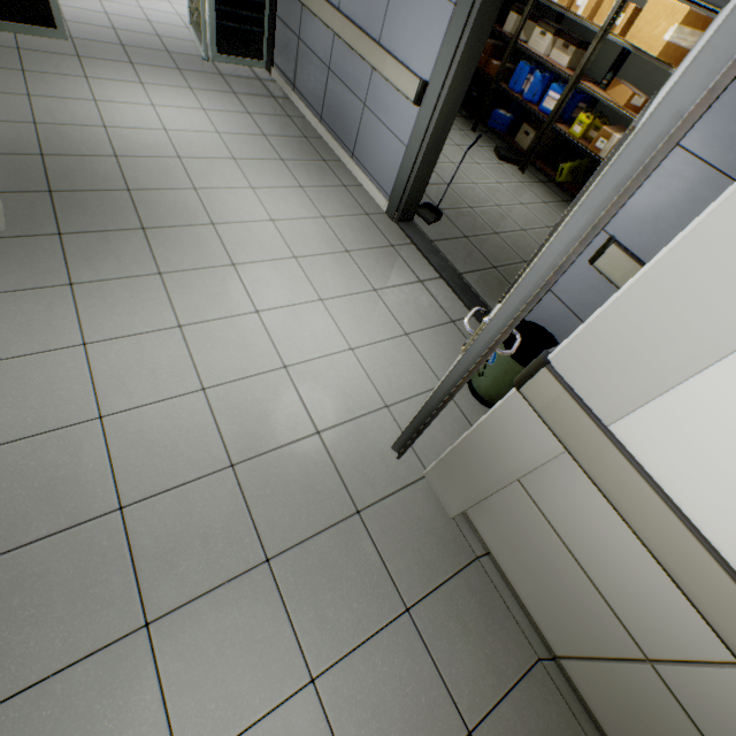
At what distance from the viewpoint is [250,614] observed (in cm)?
158

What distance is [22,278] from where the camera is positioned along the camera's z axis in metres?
2.22

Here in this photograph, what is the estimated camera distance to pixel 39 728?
1249 mm

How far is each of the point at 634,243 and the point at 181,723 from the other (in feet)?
10.1

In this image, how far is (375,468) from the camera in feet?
7.02

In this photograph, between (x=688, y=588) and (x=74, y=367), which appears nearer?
(x=688, y=588)

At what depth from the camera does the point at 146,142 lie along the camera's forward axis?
3402mm

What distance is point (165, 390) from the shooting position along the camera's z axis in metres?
2.06

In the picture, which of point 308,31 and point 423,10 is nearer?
point 423,10

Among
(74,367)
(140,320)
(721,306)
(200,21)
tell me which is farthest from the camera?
(200,21)

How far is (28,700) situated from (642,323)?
2352 mm

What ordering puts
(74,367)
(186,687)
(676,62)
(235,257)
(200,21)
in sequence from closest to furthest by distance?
(186,687) → (74,367) → (235,257) → (676,62) → (200,21)

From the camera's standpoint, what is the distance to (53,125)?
3.16 meters

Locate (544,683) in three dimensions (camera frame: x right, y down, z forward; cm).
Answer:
(83, 149, 174)

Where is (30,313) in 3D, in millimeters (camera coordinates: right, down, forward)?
(-1935, -313, 2109)

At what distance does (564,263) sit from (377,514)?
4.99 ft

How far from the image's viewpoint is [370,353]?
104 inches

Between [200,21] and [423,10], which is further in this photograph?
[200,21]

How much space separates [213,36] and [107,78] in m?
1.61

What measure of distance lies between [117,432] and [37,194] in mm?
2086

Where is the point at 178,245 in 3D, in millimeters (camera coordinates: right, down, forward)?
(-1412, -914, 2746)

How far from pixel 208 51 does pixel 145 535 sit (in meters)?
6.23

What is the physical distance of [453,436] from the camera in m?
2.42
